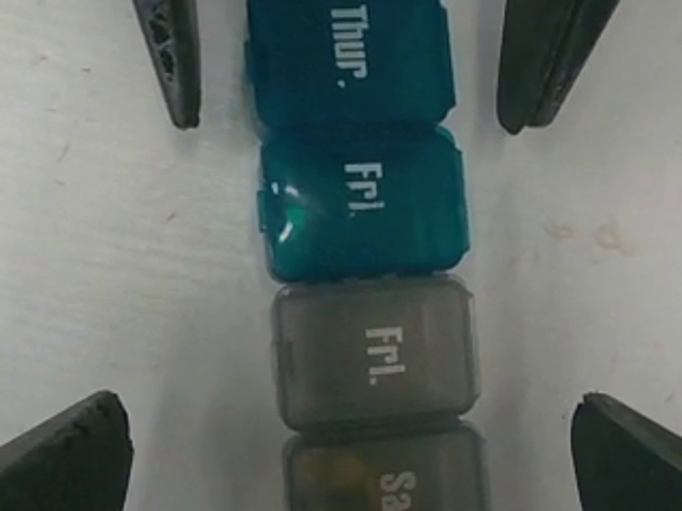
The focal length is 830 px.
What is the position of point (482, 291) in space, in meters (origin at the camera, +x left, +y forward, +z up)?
(-0.032, 0.187, -0.008)

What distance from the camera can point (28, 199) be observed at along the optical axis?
173 millimetres

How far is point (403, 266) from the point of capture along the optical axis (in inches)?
6.33

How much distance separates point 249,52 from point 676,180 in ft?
0.351

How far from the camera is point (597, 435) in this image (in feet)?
0.445

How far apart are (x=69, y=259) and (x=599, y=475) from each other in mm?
112

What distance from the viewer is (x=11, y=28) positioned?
0.578 feet

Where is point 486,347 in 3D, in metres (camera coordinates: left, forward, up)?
(-0.033, 0.186, -0.021)

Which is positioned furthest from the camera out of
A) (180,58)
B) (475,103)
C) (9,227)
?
(475,103)

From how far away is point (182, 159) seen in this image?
17.9cm

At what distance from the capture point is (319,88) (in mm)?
161

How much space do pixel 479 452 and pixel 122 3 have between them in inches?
4.70

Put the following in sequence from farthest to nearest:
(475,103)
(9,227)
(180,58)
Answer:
(475,103)
(9,227)
(180,58)

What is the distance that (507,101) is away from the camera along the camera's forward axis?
169mm

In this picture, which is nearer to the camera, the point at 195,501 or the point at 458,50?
the point at 195,501

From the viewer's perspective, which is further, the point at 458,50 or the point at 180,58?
the point at 458,50

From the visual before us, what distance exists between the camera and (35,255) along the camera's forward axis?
0.172m

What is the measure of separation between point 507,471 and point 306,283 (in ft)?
0.218

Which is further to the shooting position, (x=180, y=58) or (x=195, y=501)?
(x=195, y=501)

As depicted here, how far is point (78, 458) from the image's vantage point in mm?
122

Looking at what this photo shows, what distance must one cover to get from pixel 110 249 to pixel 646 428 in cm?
11.1

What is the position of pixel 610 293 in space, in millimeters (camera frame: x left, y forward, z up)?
(-63, 193, -9)

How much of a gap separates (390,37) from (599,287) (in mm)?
76
